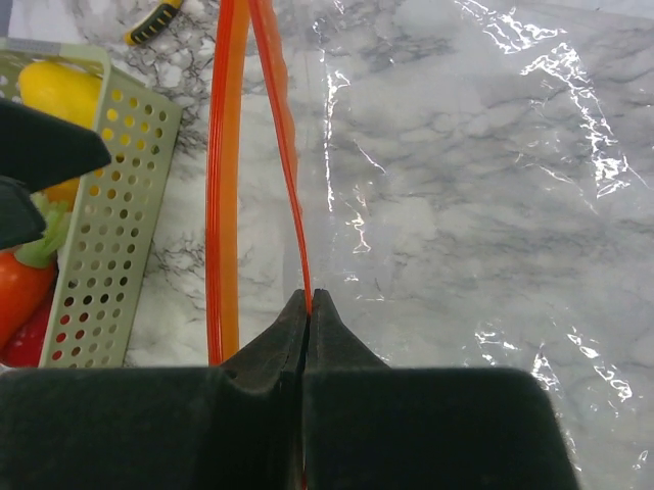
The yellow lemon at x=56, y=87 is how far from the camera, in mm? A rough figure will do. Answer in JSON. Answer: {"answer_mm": 314}
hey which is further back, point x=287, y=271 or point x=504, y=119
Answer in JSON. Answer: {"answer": "point x=287, y=271"}
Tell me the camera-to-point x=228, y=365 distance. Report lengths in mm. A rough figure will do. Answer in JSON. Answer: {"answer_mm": 80}
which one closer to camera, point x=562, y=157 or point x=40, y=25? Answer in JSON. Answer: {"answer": "point x=562, y=157"}
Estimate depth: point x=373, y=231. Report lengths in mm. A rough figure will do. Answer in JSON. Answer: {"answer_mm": 284}
